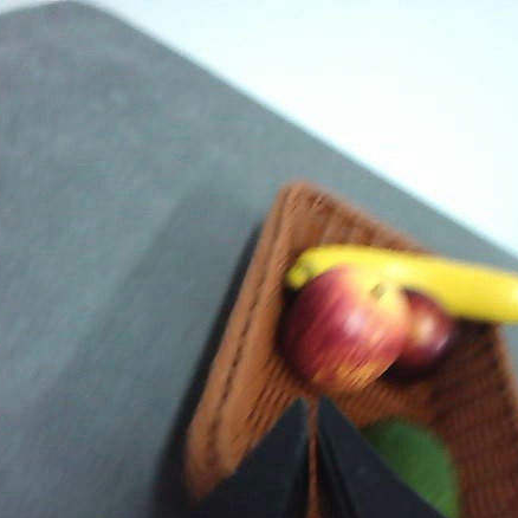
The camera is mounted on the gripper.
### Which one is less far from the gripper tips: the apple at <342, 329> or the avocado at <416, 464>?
the avocado

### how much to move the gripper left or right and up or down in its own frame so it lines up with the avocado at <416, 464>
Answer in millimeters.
46 mm right and 91 mm down

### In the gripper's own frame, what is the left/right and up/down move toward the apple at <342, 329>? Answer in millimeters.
15 mm right and 54 mm down

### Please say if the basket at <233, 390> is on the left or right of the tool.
left

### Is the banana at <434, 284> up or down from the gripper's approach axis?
down

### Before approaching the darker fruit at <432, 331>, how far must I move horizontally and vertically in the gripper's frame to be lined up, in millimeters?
76 mm right and 79 mm down

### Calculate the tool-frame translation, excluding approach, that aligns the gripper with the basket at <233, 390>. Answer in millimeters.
33 mm left and 44 mm down

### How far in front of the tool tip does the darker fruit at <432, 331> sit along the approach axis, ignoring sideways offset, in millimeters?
209 mm

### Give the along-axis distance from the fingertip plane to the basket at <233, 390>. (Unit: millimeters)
81 mm

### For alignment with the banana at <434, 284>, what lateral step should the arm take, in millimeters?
86 mm right

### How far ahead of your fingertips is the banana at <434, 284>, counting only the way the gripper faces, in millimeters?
257 mm

